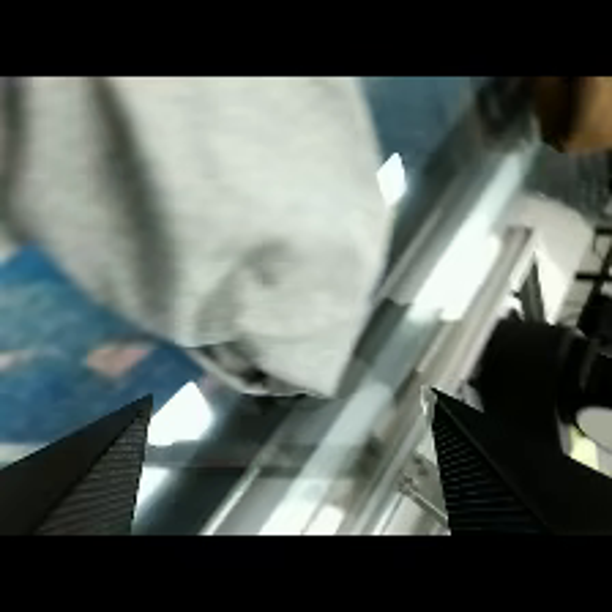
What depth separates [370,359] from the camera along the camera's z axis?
507mm

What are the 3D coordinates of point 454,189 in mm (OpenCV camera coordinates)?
(156, -117, 605)

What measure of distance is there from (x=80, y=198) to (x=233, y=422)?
174mm

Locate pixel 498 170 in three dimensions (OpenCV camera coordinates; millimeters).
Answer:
(216, -147, 663)

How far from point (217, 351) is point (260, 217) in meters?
0.082

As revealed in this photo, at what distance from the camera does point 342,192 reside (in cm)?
43.7

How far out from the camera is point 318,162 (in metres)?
0.419

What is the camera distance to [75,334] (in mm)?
311

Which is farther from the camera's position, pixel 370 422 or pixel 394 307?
pixel 394 307

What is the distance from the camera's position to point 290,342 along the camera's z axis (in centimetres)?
40.8

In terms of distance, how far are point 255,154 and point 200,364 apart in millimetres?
124

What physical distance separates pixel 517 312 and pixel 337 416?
11.62 inches

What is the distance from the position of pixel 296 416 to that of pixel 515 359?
0.846 feet

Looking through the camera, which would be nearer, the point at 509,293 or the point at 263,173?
the point at 263,173

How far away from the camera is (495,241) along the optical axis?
675 mm

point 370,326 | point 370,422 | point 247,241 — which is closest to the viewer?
point 370,422

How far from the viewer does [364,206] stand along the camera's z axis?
0.457m

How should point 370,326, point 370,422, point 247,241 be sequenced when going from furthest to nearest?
point 370,326, point 247,241, point 370,422

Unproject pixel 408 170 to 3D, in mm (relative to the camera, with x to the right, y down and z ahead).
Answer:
(101, -119, 537)

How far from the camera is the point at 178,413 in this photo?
36.9 cm

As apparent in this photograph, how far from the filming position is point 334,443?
47.3cm

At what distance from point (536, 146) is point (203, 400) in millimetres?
539

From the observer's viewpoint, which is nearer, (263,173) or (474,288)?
(263,173)
